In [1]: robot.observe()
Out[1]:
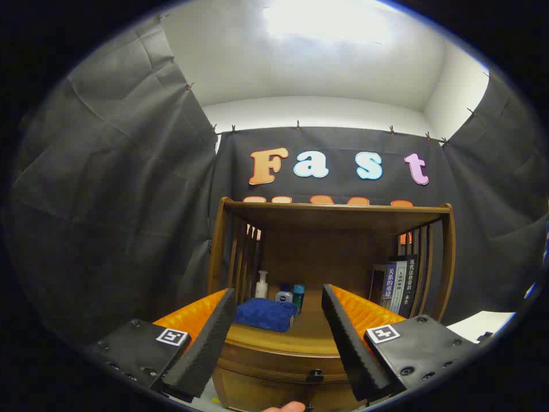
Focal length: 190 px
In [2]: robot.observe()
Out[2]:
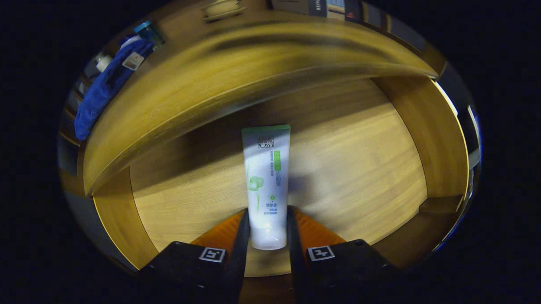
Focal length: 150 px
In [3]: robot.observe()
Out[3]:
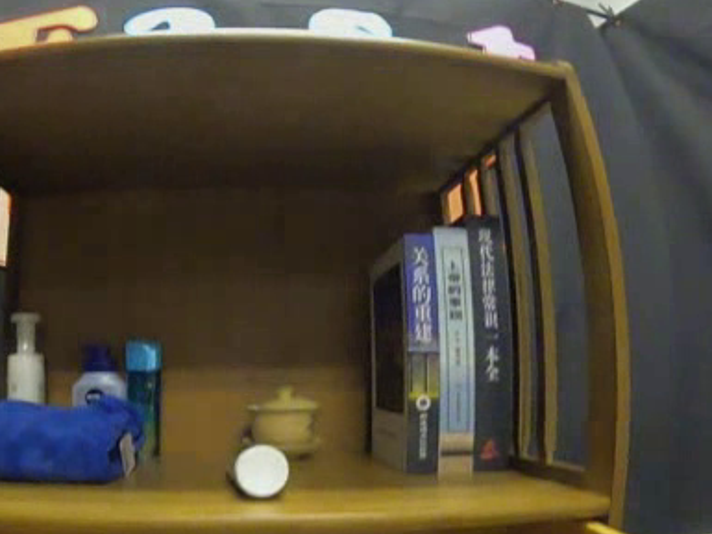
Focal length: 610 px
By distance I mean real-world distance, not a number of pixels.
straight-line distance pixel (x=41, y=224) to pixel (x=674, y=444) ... 142.9 centimeters
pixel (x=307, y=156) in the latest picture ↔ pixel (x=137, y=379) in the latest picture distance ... 36.1 centimeters
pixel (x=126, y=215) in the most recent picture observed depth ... 76.1 centimeters
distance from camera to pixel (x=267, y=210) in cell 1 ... 46.4 centimeters
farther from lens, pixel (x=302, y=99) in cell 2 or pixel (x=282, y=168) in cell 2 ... pixel (x=302, y=99) in cell 2
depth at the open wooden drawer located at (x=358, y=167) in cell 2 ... 14.3 centimeters
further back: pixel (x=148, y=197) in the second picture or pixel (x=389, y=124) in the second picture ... pixel (x=148, y=197) in the second picture
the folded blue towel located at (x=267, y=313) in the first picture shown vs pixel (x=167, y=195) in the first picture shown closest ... the folded blue towel located at (x=267, y=313) in the first picture shown
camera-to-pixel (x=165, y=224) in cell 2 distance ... 16.9 centimeters
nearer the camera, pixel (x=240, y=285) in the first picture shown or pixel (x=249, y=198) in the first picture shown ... pixel (x=240, y=285) in the first picture shown
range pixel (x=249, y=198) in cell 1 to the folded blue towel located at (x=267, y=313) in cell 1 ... 96.7 centimeters
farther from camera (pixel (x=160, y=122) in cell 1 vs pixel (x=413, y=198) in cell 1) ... pixel (x=413, y=198) in cell 1
